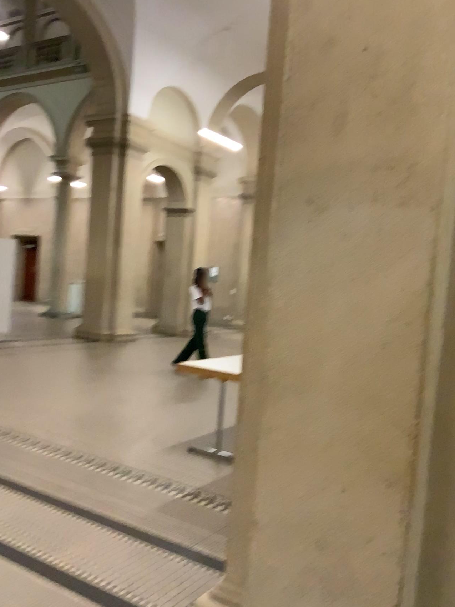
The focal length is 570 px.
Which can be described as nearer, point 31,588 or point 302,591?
point 302,591

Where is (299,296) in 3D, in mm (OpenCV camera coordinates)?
(240, -23, 1905)

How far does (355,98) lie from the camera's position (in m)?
1.81

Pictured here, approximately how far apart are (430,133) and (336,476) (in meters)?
1.09

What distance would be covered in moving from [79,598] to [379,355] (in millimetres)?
1778

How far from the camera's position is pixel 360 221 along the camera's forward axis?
5.89ft

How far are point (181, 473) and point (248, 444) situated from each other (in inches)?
91.6

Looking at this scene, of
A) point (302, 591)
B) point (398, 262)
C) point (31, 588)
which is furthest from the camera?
point (31, 588)

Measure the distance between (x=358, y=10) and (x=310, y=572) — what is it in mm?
1813

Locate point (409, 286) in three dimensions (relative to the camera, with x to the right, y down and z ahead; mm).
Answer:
(547, -53, 1716)

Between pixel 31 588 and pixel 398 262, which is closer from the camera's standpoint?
pixel 398 262

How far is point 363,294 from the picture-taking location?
70.4 inches

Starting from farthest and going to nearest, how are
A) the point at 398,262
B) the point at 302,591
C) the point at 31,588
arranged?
the point at 31,588, the point at 302,591, the point at 398,262

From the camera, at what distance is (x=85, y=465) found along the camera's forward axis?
429 cm

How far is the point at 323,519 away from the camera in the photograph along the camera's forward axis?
72.7 inches

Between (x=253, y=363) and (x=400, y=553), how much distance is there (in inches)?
29.9

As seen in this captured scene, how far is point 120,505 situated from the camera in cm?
360

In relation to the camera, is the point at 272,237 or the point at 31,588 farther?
the point at 31,588

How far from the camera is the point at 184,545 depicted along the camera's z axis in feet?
10.2

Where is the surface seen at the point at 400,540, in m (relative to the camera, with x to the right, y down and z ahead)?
(0.53, 0.72, 1.73)

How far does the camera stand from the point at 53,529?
10.5 feet

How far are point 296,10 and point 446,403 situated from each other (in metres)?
1.40

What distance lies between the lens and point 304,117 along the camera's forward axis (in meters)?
1.90
